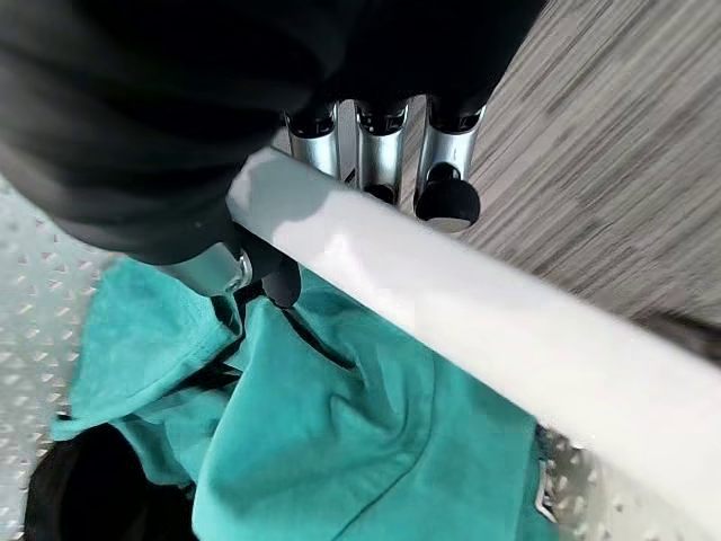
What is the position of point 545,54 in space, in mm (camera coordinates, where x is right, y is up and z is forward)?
(373, 429, 655)

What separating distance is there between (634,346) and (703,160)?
656 millimetres

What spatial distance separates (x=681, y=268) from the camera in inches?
20.04

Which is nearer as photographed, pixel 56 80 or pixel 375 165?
pixel 56 80

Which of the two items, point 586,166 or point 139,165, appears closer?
point 139,165

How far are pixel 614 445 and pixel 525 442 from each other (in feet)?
0.241

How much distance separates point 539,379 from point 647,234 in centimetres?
63.4

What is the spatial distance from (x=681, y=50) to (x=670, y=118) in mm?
106

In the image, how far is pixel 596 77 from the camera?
23.52 inches

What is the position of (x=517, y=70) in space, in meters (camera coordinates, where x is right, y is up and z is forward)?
(0.335, 0.418, 0.687)

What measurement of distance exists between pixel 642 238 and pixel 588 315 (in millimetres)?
626

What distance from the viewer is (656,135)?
0.540 meters

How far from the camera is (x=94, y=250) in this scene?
0.190m

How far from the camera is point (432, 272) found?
81 millimetres

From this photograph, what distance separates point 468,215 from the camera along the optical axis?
11.7cm

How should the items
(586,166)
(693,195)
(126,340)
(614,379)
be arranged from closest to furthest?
(614,379), (126,340), (693,195), (586,166)

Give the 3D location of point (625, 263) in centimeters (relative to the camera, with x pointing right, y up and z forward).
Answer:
(43.8, 3.8, 55.3)

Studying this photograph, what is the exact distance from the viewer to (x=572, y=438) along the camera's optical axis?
8.4 centimetres

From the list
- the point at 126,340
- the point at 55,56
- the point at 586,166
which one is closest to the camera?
the point at 55,56

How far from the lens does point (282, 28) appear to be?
5.3cm

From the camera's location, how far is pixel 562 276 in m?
0.610

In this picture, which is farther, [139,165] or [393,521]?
[393,521]

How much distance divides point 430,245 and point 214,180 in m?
0.049
